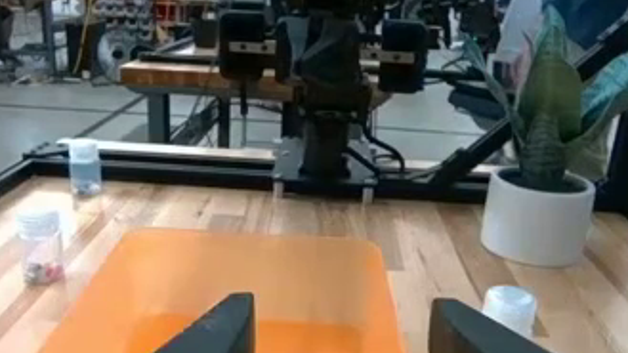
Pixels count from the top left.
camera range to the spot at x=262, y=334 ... 45.0 centimeters
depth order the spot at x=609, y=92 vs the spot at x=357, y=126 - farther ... The spot at x=357, y=126
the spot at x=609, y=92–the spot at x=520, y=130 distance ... 8.2 centimeters
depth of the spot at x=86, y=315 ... 36.0 centimeters
